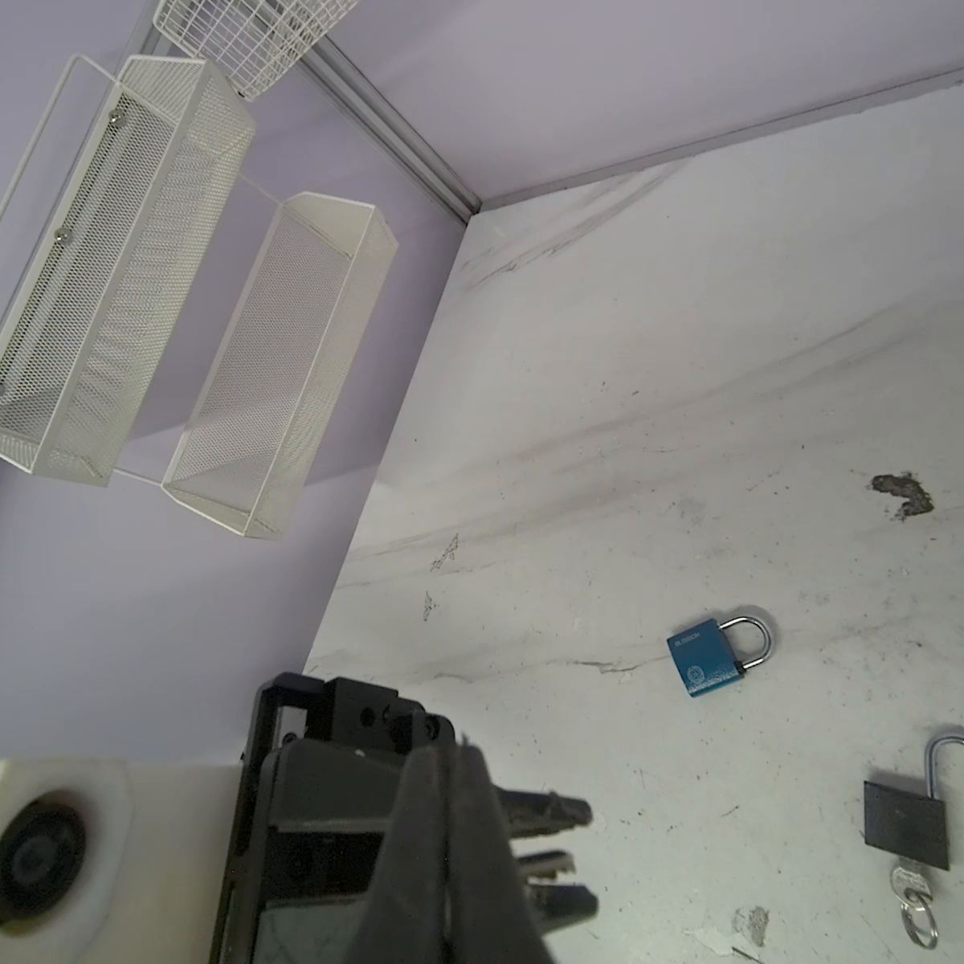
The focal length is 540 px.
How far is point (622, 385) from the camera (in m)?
0.481
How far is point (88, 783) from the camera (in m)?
0.111
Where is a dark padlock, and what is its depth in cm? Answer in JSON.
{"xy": [902, 818], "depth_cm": 26.8}
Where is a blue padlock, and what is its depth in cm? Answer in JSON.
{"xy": [709, 667], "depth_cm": 34.8}
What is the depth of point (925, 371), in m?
0.329
